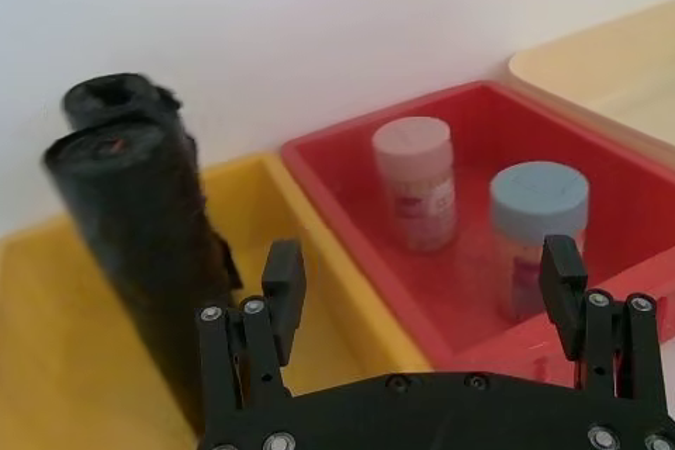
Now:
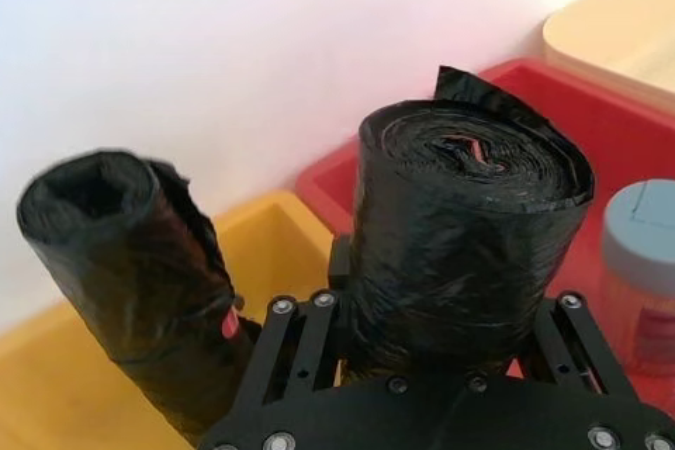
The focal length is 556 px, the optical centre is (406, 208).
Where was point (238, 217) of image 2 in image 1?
[230, 166]
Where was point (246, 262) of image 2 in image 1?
[232, 204]
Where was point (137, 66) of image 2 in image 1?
[169, 36]
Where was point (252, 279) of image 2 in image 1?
[235, 219]
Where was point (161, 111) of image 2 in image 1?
[182, 73]
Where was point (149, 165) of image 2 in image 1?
[157, 88]
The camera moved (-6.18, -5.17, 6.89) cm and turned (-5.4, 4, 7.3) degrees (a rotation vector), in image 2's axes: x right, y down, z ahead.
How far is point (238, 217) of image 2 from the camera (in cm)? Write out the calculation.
In image 1: (230, 166)
Lens distortion: small
With the camera's turn undone = (230, 166) rotated by (5.4, -4, -7.3) degrees = (177, 137)
Shift in y = 137 − 217 = -80 px
Pixels from centre = 137 − 208 = -71 px
Depth = (focal length × move down − pixels from centre × move ahead) / shift = (556 × (-5.17) − (-71) × 6.89) / (-80) = (-2874.52 − (-489.19)) / (-80) = -2385.33 / (-80) = 29.8 cm
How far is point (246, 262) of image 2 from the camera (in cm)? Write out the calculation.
In image 1: (232, 204)
Lens distortion: small
With the camera's turn undone = (232, 204) rotated by (5.4, -4, -7.3) degrees = (185, 176)
Shift in y = 176 − 262 = -86 px
Pixels from centre = 176 − 208 = -32 px
Depth = (focal length × move down − pixels from centre × move ahead) / shift = (556 × (-5.17) − (-32) × 6.89) / (-86) = (-2874.52 − (-220.48)) / (-86) = -2654.04 / (-86) = 30.9 cm
